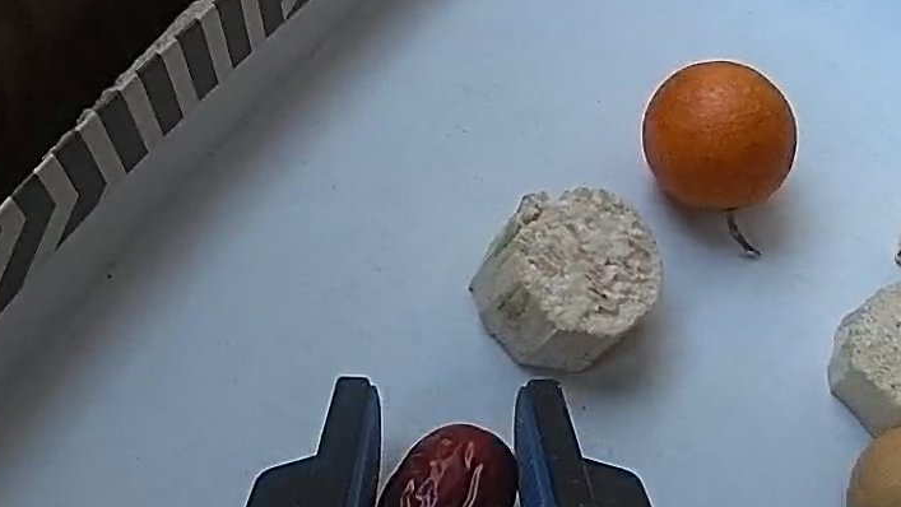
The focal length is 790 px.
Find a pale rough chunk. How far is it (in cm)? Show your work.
Pixel: (569, 275)
Edge pixels: (499, 342), (633, 209)
Size in pixels = sqrt((633 - 499)^2 + (342 - 209)^2) = 189 px
True size: about 3.5 cm
Depth = focal length * true size / size in pixels = 790 * 3.5 / 189 = 14.6 cm
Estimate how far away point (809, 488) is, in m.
0.134
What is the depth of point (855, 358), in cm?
13.5
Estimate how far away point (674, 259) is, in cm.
16.1
